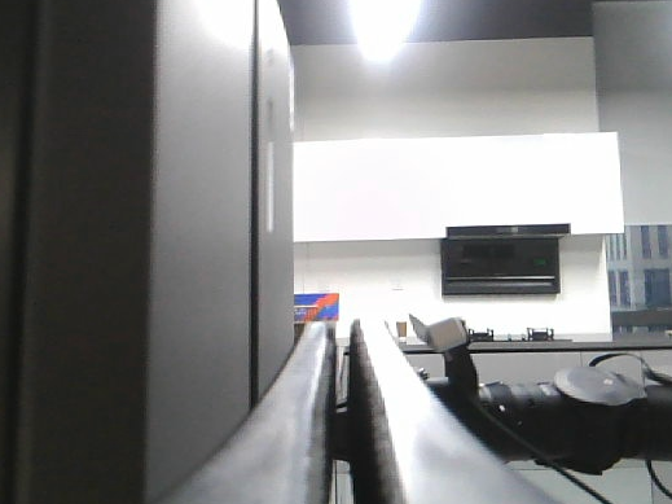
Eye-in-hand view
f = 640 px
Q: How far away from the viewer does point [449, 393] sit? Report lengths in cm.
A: 49.4 cm
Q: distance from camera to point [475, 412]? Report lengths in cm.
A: 48.8 cm
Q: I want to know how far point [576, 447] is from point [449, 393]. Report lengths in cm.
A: 10.3 cm
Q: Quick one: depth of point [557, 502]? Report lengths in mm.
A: 68 mm
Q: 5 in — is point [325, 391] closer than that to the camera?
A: yes
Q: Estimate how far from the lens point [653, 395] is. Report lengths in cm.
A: 49.8 cm
